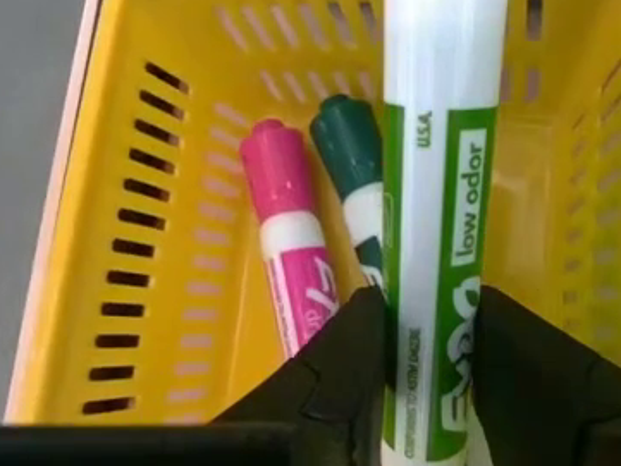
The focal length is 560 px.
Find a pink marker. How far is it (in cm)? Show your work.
Location: (270, 150)
Opposite edges: (259, 242), (320, 228)
Size in pixels = √((320 − 259)² + (242 − 228)²) = 63 px
True size ≈ 1.6 cm
Distance from the camera = focal length × true size ÷ size in pixels = 560 × 1.6 ÷ 63 = 14.2 cm
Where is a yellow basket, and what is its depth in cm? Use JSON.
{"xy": [241, 31], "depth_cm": 13.1}
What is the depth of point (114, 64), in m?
0.119
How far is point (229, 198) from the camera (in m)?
0.153
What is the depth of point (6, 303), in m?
1.221
